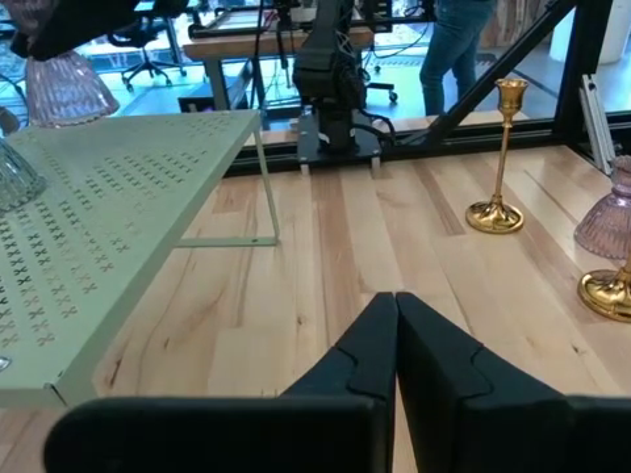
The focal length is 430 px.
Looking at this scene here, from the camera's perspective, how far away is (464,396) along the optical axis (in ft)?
0.186

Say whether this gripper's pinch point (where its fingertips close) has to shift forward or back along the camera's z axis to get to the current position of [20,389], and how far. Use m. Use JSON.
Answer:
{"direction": "forward", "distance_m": 0.060}

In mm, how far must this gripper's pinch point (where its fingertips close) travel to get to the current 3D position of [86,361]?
140

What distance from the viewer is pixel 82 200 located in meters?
0.303

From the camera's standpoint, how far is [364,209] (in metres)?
0.556

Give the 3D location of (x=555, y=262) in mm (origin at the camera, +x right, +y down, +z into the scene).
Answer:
(250, 27, 420)

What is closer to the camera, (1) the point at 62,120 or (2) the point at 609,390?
(2) the point at 609,390

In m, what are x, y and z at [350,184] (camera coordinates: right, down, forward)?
(0.052, -0.075, 0.619)

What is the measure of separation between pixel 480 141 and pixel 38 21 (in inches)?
22.31

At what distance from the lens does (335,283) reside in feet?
1.438

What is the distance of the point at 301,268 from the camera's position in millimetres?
465

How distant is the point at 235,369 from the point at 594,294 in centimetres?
32.5

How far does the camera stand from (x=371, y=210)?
1.807ft

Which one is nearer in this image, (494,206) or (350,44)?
(494,206)

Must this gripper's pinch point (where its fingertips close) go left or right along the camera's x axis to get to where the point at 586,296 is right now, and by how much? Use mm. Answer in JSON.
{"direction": "right", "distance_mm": 229}

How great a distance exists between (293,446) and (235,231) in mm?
517

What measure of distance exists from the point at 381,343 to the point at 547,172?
2.014ft

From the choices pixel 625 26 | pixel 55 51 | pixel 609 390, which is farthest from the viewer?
pixel 625 26

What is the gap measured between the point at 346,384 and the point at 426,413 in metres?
0.022

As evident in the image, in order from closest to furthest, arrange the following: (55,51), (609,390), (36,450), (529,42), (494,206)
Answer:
(609,390), (36,450), (55,51), (494,206), (529,42)

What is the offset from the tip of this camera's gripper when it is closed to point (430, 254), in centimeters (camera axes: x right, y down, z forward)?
(10.5, -0.1, 34.9)

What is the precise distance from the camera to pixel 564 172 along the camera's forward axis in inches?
22.79

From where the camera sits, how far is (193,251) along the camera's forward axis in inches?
20.40

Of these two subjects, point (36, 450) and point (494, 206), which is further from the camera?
point (494, 206)

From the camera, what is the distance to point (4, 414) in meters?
0.354

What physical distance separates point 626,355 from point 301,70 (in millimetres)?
494

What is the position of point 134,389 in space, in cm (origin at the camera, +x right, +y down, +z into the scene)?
(-14.5, 12.4, 35.7)
